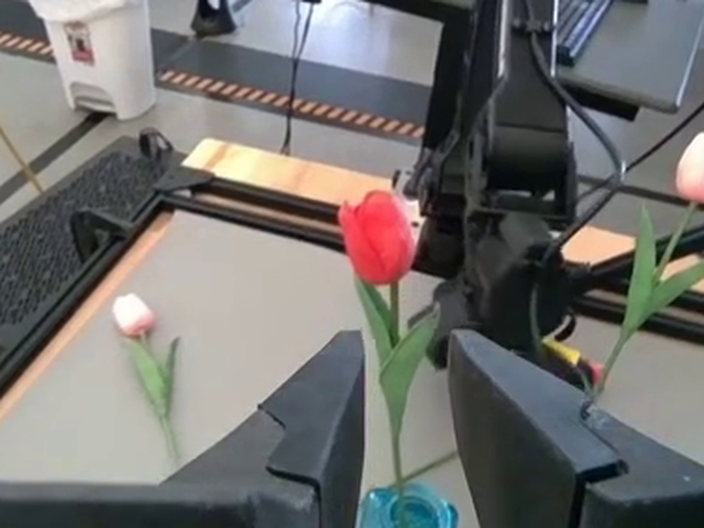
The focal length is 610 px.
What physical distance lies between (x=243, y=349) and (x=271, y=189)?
0.874 feet

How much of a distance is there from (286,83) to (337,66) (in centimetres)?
30.4

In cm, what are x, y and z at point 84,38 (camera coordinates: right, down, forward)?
(-98.7, -83.5, 221.8)

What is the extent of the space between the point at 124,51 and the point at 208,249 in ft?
6.175

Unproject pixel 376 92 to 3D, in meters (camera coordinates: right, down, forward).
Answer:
(0.111, -0.786, 2.769)

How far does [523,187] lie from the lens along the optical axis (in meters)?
0.446

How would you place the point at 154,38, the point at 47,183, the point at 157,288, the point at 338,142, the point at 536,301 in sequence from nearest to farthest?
the point at 536,301
the point at 157,288
the point at 47,183
the point at 338,142
the point at 154,38

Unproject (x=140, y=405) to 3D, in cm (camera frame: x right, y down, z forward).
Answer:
(-19.9, 13.4, 56.9)

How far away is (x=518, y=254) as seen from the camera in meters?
0.415

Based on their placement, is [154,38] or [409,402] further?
[154,38]

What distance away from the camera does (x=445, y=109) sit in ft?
3.832

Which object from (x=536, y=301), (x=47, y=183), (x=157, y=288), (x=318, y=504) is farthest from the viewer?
(x=47, y=183)

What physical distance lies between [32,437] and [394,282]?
16.24 inches

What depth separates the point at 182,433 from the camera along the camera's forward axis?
21.71 inches

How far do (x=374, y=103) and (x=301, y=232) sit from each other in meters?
2.062

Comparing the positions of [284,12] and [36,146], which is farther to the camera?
[284,12]

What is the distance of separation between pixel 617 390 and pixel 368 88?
2.360 m

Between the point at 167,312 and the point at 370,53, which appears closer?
the point at 167,312

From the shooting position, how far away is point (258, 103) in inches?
103.65

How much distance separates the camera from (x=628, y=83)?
1.042m

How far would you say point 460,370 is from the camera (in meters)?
0.096

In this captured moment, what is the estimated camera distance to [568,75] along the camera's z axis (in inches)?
41.35

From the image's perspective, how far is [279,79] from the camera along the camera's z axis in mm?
2783
